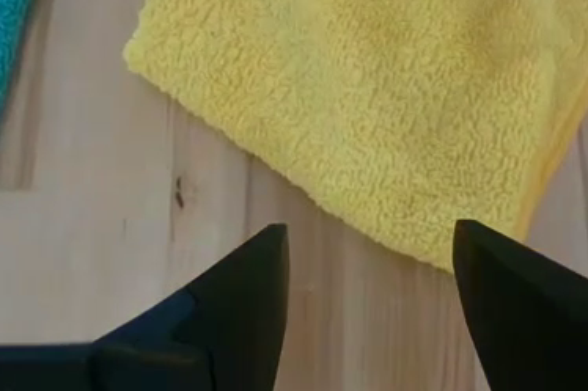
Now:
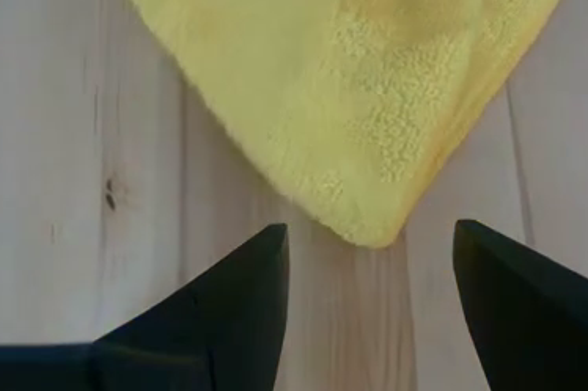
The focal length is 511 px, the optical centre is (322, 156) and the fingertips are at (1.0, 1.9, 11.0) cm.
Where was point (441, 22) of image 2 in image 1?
[518, 46]
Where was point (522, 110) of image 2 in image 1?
out of view
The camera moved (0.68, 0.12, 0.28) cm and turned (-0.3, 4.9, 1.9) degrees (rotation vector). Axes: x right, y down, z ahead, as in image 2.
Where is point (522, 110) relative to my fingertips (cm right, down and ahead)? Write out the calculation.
In image 1: out of view, so can't triangulate
Depth: about 19.4 cm
Right of the camera = (x - centre x) * depth / focal length = (522 - 322) * 19.4 / 511 = 7.6 cm
Down from the camera = (y - centre y) * depth / focal length = (110 - 156) * 19.4 / 511 = -1.7 cm
From the fingertips = (right, down, depth) - fingertips = (7.6, -1.7, 19.4) - (1.0, 1.9, 11.0) = (6.6, -3.6, 8.4) cm
Is that point where the fingertips would close? no
